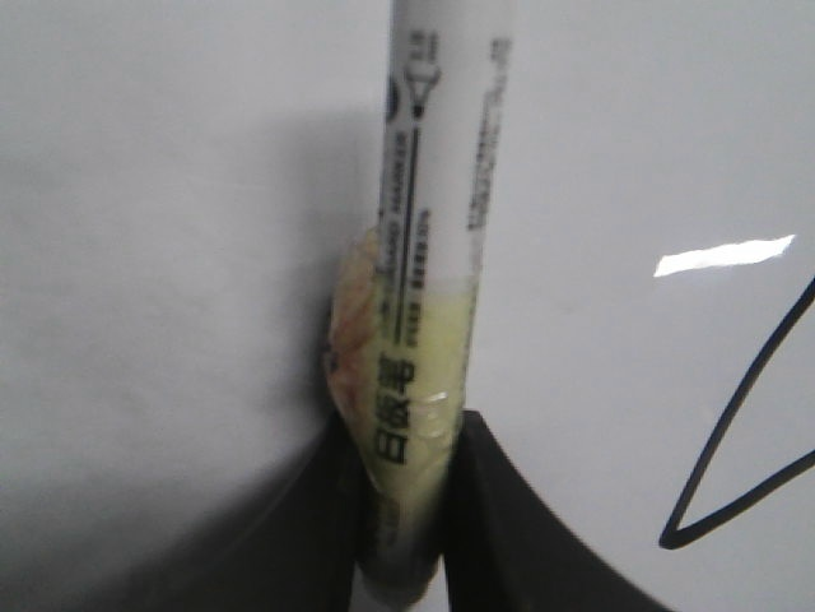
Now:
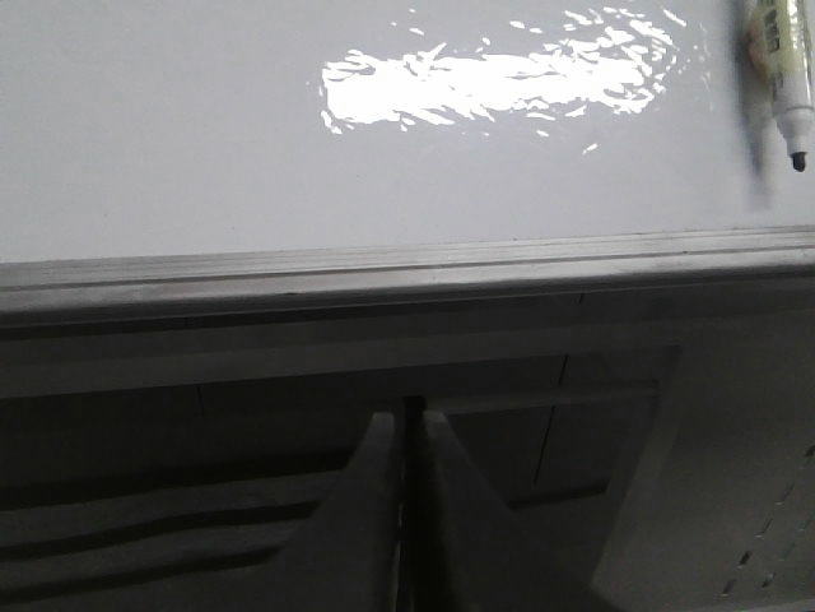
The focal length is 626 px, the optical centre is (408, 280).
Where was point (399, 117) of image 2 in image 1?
out of view
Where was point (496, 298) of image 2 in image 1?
out of view
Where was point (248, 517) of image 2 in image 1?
out of view
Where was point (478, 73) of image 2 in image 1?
out of view
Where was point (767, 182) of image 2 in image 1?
out of view
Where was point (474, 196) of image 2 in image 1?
out of view
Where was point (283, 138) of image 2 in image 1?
out of view
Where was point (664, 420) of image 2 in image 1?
out of view
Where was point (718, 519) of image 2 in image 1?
out of view
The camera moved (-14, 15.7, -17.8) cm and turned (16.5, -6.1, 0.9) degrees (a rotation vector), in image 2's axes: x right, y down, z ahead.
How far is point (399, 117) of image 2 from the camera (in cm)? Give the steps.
Match in image 1: out of view, so can't triangulate
Depth ≈ 25.2 cm
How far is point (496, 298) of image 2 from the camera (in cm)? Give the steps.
Match in image 1: out of view, so can't triangulate
Depth ≈ 24.9 cm
